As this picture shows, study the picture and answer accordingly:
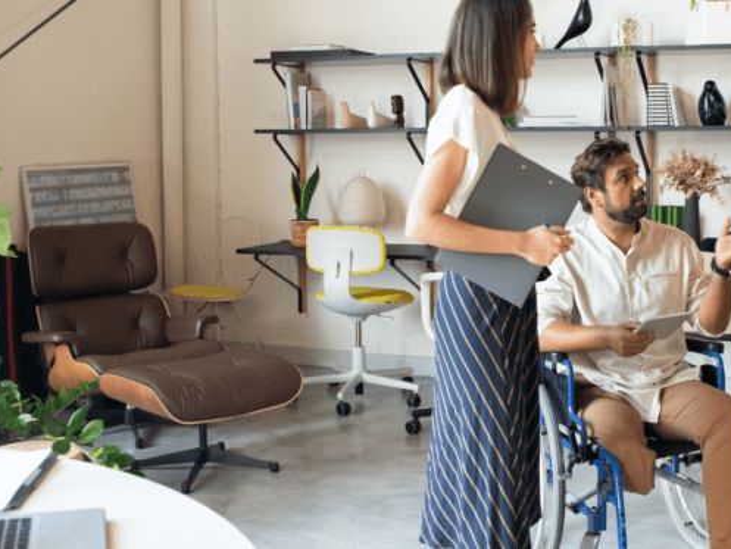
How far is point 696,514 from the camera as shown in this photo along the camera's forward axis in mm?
2767

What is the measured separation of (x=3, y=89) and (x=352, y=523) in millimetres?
2498

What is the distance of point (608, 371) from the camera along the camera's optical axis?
245cm

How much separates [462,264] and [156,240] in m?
3.90

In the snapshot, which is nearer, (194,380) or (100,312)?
(194,380)

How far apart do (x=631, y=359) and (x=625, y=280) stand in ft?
0.64

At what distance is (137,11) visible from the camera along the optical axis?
5253mm

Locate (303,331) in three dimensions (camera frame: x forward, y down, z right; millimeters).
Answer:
(5406, 303, -322)

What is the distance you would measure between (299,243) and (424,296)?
4.04ft

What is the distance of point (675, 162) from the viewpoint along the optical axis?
14.0 ft

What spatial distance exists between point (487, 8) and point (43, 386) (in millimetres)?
3026

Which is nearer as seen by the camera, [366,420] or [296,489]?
[296,489]

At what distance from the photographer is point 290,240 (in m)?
5.34

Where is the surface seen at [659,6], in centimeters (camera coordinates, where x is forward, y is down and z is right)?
(448, -120, 132)

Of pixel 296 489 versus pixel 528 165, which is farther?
pixel 296 489

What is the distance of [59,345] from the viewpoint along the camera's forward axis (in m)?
3.77

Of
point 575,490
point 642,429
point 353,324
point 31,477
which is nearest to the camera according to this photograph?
point 31,477

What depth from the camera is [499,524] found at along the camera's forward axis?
1.88 metres

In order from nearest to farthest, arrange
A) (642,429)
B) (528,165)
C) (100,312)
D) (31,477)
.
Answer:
1. (31,477)
2. (528,165)
3. (642,429)
4. (100,312)

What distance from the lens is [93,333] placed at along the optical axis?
400 cm

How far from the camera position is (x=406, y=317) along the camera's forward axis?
5.17 metres

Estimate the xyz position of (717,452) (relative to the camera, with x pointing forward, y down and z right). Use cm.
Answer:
(224, 40, 79)

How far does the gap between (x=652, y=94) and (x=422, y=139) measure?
119cm
